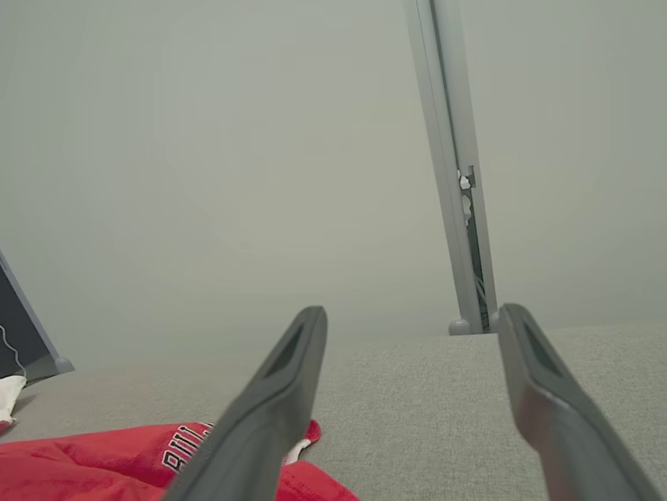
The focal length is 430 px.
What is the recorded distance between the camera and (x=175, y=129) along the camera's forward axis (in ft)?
2.559

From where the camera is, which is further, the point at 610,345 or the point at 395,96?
the point at 395,96

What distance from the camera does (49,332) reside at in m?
1.060

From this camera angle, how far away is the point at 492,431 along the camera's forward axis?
29.2 centimetres

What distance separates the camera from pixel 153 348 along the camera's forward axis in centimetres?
98.3

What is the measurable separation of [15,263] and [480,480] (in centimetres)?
108.5

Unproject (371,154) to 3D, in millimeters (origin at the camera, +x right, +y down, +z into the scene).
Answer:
(61, -156, 687)

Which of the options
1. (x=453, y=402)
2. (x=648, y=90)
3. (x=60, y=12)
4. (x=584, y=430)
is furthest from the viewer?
(x=60, y=12)

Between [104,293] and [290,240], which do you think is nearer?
[290,240]

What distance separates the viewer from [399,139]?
2.176 ft

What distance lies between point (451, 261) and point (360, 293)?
179 mm

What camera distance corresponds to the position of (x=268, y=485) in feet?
0.242

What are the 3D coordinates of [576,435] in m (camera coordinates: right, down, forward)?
(0.039, 0.030, 0.064)

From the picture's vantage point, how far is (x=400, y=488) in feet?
0.887

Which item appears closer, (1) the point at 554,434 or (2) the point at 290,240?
(1) the point at 554,434

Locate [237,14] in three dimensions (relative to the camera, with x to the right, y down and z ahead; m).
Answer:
(-0.148, -0.366, 0.676)

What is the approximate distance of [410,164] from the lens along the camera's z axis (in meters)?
0.671

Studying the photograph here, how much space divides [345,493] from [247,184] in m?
0.608

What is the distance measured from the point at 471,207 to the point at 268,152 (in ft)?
1.159

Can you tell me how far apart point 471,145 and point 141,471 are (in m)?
0.571

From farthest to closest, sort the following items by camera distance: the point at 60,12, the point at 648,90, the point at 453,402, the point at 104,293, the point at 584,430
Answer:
the point at 104,293, the point at 60,12, the point at 648,90, the point at 453,402, the point at 584,430

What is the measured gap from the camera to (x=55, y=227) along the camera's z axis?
0.943 metres

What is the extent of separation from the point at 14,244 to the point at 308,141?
705mm
